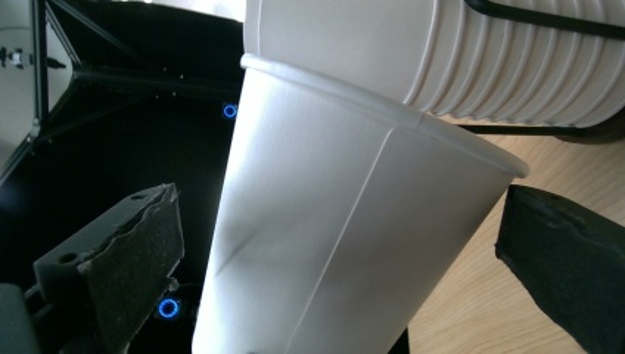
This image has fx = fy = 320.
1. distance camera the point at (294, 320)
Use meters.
0.090 metres
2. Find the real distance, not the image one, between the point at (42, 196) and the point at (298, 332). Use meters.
2.069 metres
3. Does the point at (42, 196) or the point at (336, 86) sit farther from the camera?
The point at (42, 196)
